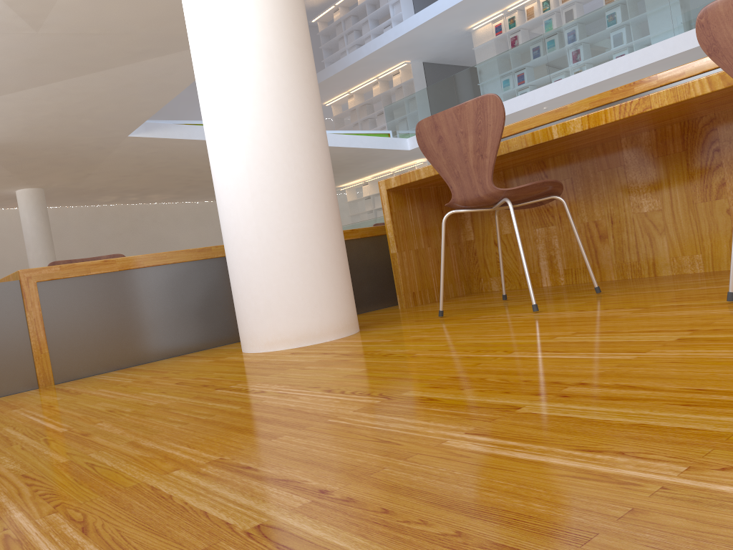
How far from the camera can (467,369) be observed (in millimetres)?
1239

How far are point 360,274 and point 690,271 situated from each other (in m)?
1.43

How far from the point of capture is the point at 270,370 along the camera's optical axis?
168 cm

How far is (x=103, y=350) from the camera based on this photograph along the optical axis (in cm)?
232

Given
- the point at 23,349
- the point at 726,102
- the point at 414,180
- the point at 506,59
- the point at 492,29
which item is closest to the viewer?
the point at 726,102

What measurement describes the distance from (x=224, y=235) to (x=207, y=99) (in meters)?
0.46

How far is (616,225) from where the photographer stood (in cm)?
255

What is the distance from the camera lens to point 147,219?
13523 millimetres

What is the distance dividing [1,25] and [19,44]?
45 centimetres

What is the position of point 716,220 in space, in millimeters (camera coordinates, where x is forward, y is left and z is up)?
(2256, -1245, 192)

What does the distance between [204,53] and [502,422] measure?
5.73 feet

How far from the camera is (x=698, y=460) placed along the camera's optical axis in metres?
0.61

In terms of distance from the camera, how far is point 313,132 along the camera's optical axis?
2.17 m

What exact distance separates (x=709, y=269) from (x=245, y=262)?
1654 mm

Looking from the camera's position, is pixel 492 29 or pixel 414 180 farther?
pixel 492 29

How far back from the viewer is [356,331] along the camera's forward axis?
7.35 ft

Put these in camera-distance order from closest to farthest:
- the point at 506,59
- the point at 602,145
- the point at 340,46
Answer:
the point at 602,145
the point at 506,59
the point at 340,46

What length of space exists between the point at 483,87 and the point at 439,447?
10.2 meters

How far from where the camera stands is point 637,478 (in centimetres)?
59

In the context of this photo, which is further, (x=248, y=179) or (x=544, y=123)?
(x=544, y=123)

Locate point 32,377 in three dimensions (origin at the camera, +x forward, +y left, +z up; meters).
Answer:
(2.17, 1.14, -0.35)

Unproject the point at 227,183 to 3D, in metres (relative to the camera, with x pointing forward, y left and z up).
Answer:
(2.13, 0.47, 0.31)

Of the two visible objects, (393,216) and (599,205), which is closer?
(599,205)
